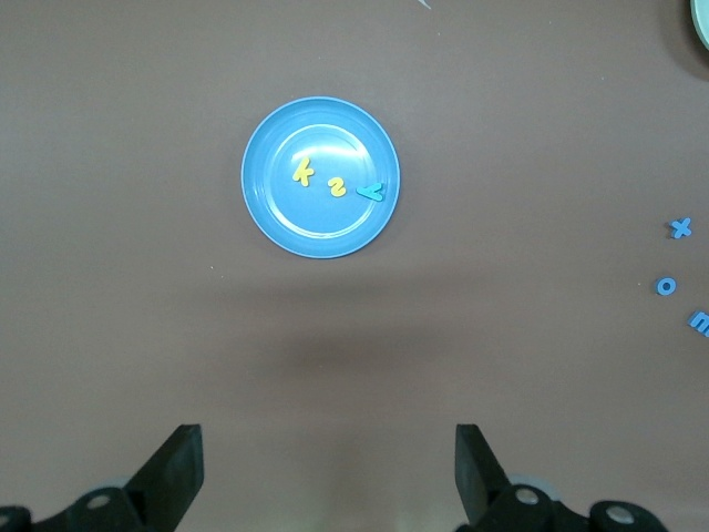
the blue plate @ (319, 175) height off gripper centerline, wrist view: up by 15 cm
axial distance tip to the blue plate @ (319, 175): 40 cm
the blue plate @ (319, 175) sideways distance from gripper: left by 4 cm
